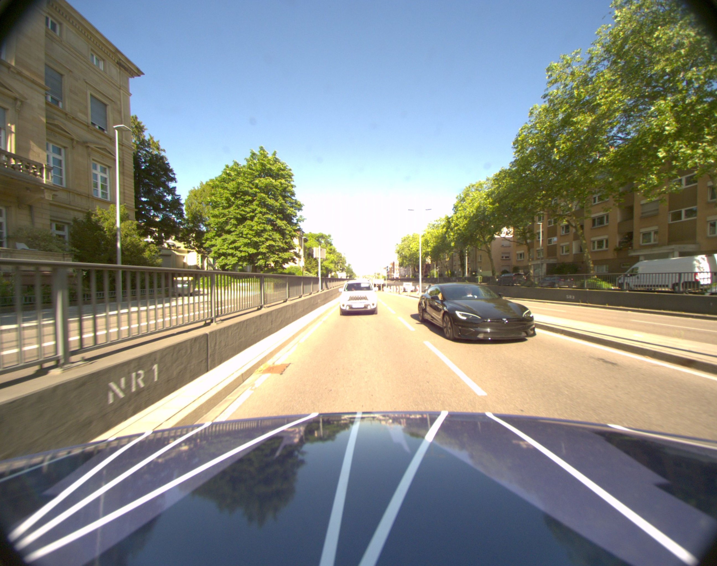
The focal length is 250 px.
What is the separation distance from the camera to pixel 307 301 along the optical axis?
37.6 ft

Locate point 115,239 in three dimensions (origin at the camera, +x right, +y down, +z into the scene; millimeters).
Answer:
(-14295, -2715, 14706)

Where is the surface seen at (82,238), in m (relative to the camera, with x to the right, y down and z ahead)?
(-14.52, -2.50, 13.16)

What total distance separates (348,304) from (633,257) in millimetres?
31886

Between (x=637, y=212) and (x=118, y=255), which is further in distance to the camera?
(x=637, y=212)

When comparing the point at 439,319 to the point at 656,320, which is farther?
the point at 656,320

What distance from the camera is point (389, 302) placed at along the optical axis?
2039cm

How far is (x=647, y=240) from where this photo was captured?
2447 centimetres

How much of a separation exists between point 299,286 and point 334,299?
10953mm

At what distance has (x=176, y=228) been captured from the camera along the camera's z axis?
24525mm

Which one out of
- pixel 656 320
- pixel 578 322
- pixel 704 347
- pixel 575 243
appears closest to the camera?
pixel 704 347

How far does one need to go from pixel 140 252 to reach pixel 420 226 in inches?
851

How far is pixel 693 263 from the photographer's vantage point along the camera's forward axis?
16285 mm

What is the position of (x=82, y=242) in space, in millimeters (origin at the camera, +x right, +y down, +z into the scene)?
(-14556, -2258, 13199)

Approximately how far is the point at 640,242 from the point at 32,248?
148ft

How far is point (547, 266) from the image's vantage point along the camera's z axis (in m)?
35.4

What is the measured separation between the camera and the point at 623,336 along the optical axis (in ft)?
20.5

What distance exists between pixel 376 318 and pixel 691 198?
2992 centimetres

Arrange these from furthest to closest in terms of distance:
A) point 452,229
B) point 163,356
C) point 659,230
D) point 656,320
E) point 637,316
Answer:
point 452,229, point 659,230, point 637,316, point 656,320, point 163,356

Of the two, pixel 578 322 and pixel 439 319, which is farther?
pixel 578 322

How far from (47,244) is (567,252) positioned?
49.5 meters

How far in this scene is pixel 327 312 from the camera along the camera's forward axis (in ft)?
45.9

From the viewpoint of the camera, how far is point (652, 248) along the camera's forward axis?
22.2 metres
